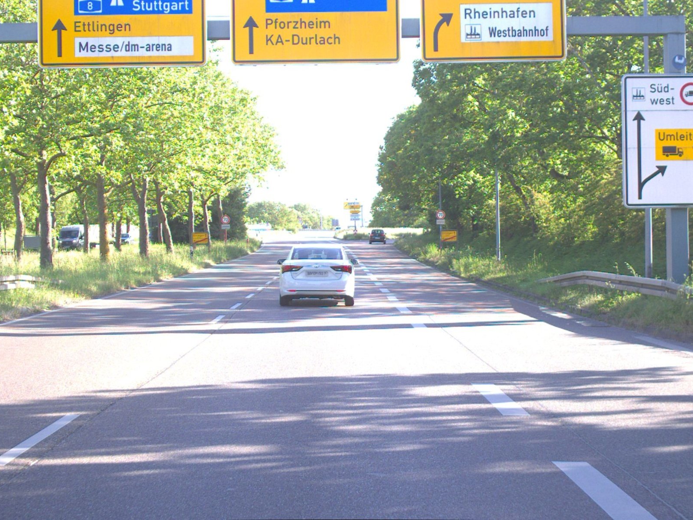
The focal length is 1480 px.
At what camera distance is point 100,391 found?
50.1 ft

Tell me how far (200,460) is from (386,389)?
5424 mm

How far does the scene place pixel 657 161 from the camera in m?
30.8

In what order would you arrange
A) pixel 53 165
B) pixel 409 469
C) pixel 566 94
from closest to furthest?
pixel 409 469
pixel 566 94
pixel 53 165

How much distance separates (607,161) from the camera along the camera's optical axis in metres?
51.2

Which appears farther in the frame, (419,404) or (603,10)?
(603,10)

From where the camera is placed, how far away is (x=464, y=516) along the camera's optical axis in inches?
334

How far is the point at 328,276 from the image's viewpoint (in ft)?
111

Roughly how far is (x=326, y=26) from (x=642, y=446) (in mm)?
20163

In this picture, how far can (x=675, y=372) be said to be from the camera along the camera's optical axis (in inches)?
719

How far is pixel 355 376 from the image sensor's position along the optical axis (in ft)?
57.1

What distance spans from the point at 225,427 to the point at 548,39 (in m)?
19.9

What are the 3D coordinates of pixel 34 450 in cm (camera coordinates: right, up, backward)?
(-232, -140, -1101)

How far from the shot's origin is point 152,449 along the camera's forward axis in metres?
11.1

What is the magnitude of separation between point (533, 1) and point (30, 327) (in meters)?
12.3

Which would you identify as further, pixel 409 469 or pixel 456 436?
pixel 456 436

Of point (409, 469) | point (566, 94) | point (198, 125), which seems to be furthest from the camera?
point (198, 125)

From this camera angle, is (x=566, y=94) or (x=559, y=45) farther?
(x=566, y=94)

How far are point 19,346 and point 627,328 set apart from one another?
11.6m

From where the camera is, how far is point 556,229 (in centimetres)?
6499

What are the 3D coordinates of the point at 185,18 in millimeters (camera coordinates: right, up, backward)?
(-3318, 4940, -30518)

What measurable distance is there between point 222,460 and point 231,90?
210ft

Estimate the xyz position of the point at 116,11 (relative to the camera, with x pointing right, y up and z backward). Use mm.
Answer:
(-4734, 5073, -30491)
